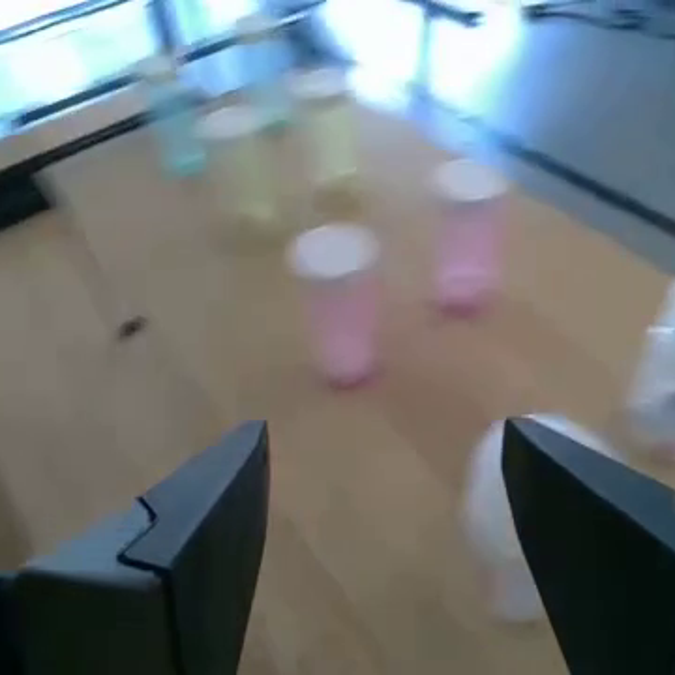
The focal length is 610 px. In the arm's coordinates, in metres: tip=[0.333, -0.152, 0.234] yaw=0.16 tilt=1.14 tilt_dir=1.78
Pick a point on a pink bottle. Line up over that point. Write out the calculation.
Pink bottle: at (336, 250)
Going straight down, the gripper lands at: (408, 633)
Offset right in the picture ≈ -0.015 m
Offset up in the picture ≈ 0.101 m
Picture right, in the arm's axes = (cos(yaw), sin(yaw)) = (cos(0.16), sin(0.16)) = (0.987, 0.159)
Picture up, in the arm's axes = (-sin(yaw), cos(yaw)) = (-0.159, 0.987)
Move = offset right · picture right + offset up · picture up = -0.015 · (0.987, 0.159) + 0.101 · (-0.159, 0.987) = (-0.031, 0.097) m
New position = tip + move = (0.333, -0.152) + (-0.031, 0.097) = (0.302, -0.055) m
Distance to move = √((-0.031)² + 0.097²) = 0.102 m
Already lined up (within 0.02 m)? 0.102 ≥ 0.02, so no
